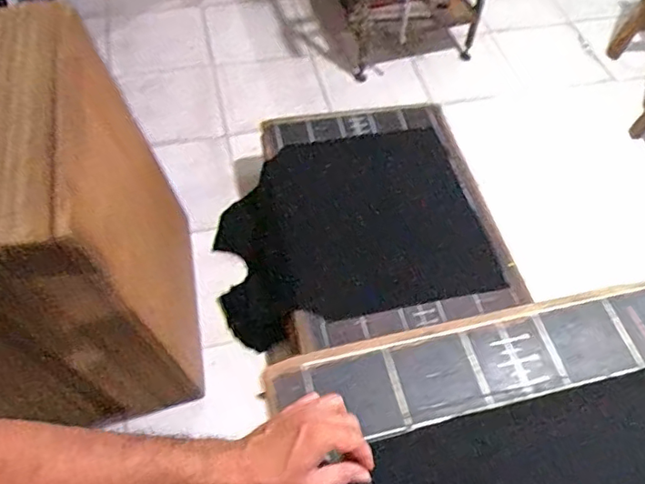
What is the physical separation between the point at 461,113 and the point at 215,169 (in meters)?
0.986

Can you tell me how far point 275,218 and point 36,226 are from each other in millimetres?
962

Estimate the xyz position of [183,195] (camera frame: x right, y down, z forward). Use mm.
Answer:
(-506, -171, 2038)

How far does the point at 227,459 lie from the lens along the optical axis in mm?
492

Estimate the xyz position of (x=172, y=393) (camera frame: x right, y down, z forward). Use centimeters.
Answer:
(-36.4, 36.8, 136.0)

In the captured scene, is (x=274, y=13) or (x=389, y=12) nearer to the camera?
(x=389, y=12)

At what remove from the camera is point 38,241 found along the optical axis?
2.756ft

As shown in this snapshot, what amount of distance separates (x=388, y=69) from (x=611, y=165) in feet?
3.172

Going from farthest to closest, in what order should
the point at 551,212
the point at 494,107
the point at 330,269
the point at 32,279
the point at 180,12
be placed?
the point at 180,12 > the point at 494,107 > the point at 551,212 > the point at 330,269 > the point at 32,279

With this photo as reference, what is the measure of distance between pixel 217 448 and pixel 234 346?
110.0 cm

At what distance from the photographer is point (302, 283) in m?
1.617

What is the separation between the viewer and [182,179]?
2.051m

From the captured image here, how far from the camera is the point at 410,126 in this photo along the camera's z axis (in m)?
1.770

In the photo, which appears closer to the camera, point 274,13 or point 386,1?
point 386,1

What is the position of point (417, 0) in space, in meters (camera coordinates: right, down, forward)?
(0.353, -0.899, 2.057)

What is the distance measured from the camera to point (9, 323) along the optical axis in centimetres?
97.9

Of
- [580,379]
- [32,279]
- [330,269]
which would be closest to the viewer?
[580,379]

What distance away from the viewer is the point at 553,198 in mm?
2030

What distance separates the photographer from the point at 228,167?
2.068 metres

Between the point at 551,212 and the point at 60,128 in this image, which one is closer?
the point at 60,128

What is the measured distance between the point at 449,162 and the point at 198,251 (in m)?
0.836

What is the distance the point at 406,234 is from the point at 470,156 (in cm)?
60.2

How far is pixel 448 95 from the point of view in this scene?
7.657 ft
